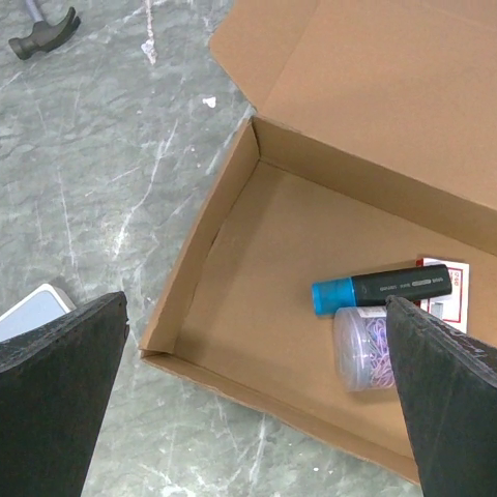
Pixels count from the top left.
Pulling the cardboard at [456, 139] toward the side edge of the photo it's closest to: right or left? right
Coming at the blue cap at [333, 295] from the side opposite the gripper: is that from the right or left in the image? right
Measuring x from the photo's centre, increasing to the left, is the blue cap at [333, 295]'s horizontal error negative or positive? negative
